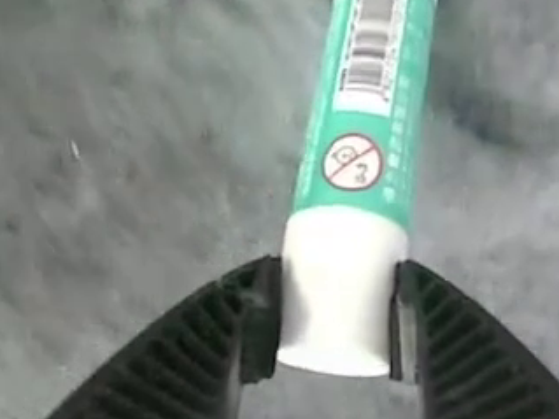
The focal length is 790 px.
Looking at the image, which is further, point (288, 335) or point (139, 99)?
point (139, 99)

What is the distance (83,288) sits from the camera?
22.1 cm

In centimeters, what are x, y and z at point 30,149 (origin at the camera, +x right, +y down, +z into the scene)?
(-5.7, -1.4, 19.2)

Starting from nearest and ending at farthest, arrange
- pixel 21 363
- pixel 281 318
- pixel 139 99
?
1. pixel 281 318
2. pixel 139 99
3. pixel 21 363

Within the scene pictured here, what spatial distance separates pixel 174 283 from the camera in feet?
0.709

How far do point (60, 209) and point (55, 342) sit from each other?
0.167 feet

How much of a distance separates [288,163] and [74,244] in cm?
6.2

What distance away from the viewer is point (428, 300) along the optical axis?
0.120 m

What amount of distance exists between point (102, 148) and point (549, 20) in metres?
0.105

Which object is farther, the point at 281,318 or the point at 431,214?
the point at 431,214

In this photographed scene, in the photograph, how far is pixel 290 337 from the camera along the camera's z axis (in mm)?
129

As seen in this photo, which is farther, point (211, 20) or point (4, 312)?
point (4, 312)

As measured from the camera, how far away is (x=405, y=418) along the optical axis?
0.246 meters

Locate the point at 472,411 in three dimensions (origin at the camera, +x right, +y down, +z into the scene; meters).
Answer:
(0.024, 0.025, 0.098)

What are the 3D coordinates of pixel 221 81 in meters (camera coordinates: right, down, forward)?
(-0.013, -0.028, 0.174)

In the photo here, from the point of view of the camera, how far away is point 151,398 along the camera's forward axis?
100 millimetres

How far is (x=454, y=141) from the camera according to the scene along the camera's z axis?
17.8cm

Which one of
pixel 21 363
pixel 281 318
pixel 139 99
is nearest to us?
pixel 281 318

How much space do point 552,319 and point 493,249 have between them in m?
0.032

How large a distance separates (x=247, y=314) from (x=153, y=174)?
0.275 feet

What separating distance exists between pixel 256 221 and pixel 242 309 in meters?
0.081

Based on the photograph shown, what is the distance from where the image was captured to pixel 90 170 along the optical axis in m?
0.194

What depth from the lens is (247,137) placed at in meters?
0.183
